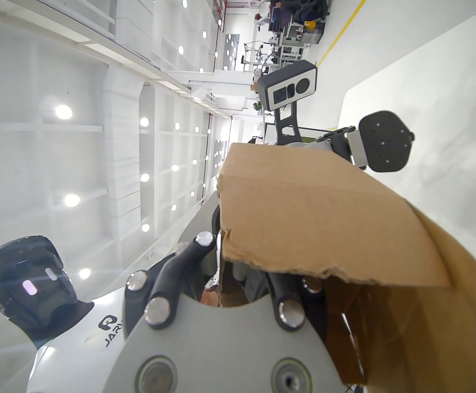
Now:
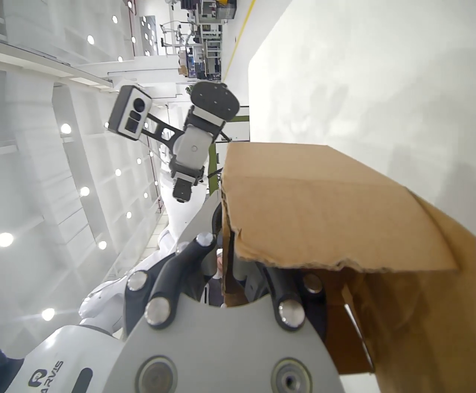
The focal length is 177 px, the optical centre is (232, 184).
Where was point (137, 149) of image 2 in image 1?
[196, 151]
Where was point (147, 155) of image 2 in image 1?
[202, 158]
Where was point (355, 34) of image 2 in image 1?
out of view
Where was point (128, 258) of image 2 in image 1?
[162, 246]
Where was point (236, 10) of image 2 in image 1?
[322, 36]
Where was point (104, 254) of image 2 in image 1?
[144, 236]
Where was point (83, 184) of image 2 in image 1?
[146, 171]
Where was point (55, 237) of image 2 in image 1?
[111, 210]
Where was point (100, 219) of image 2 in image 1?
[151, 204]
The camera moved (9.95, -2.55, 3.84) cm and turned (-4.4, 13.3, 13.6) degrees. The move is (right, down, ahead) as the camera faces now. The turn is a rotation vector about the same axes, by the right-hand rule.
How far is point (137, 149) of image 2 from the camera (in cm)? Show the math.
Same point in image 1: (196, 151)
Lens distortion: small
Without the rotation = (196, 151) rotated by (4.4, -13.3, -13.6) degrees = (140, 149)
Disparity in x = 140 - 137 = 3 px, too small to triangulate
Depth: about 647.2 cm
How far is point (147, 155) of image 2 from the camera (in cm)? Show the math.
Same point in image 1: (202, 158)
Lens distortion: small
Without the rotation = (202, 158) rotated by (4.4, -13.3, -13.6) degrees = (149, 155)
Disparity in x = 149 - 147 = 2 px, too small to triangulate
Depth: about 692.1 cm
